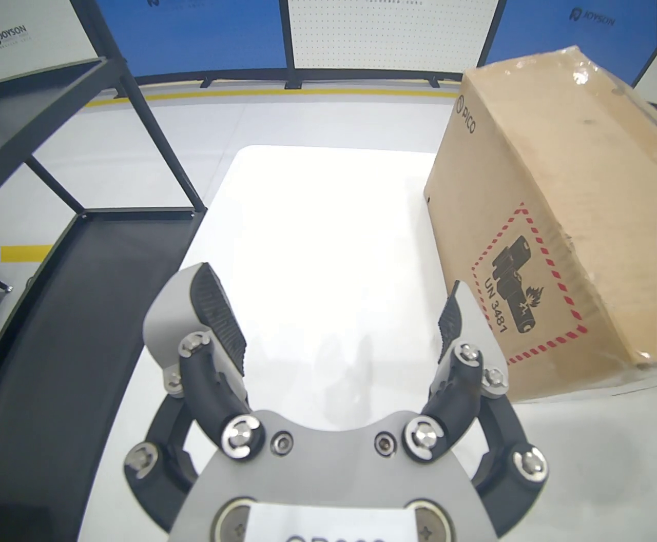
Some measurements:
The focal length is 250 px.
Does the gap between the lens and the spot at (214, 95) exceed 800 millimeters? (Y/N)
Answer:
Y.
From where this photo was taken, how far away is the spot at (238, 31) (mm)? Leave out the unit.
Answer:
1617
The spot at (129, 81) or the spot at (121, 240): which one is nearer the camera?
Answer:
spot at (129, 81)
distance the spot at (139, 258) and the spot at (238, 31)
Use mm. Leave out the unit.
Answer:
1969
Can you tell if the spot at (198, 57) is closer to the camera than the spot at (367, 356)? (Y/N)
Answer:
N.
